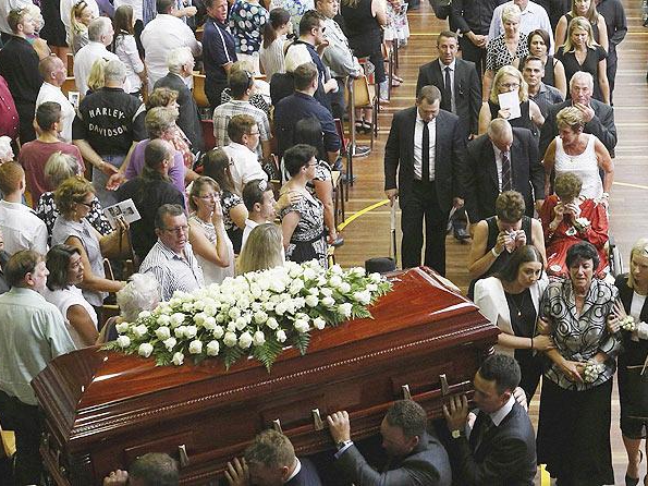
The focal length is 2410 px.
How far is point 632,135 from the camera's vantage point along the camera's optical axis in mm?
23034

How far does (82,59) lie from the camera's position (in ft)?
58.2

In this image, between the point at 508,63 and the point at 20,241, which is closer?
the point at 20,241

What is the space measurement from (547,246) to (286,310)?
5.09m

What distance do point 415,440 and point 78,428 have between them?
4.36 ft

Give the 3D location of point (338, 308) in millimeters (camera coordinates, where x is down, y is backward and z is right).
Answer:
(266, -9719, 57)

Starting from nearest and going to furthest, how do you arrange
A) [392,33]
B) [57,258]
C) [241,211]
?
[57,258], [241,211], [392,33]

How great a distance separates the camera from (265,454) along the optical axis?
28.6 feet

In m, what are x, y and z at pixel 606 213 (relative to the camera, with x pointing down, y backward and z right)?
(-0.18, -14.85, 1.74)

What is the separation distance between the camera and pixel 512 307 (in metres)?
11.6

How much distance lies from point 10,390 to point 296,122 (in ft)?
19.1

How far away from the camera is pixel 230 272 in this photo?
13.3 m

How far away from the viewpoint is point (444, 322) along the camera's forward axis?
9.97 meters

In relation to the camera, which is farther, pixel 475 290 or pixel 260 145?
pixel 260 145

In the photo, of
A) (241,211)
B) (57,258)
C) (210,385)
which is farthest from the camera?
(241,211)

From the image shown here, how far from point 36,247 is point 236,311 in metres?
3.49

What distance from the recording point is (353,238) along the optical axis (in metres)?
18.6

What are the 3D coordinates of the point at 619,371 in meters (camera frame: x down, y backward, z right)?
(0.61, -11.56, 1.42)

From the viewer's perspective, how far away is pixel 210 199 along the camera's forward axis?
12886mm

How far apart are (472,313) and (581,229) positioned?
168 inches

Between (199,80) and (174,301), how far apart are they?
35.1ft

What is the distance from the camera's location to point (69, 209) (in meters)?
12.4

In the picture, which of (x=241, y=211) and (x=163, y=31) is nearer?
(x=241, y=211)
